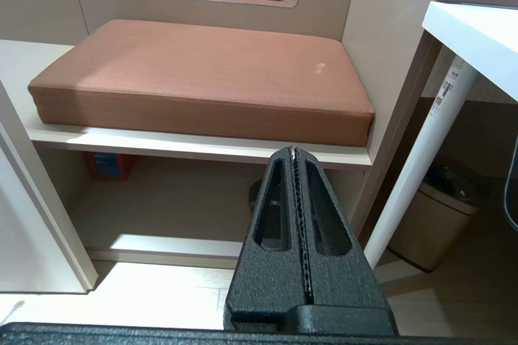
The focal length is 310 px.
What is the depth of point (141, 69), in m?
0.654
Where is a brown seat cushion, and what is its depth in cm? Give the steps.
Location: (152, 76)
Edge pixels: (46, 68), (364, 92)
Apparent size = sqrt((364 - 46)^2 + (92 - 68)^2) = 319 px
Physical size ≈ 65.9 cm
Distance = focal length * physical size / apparent size = 310 * 65.9 / 319 = 64.0 cm
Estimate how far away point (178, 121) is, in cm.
62.6
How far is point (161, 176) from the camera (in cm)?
103.7
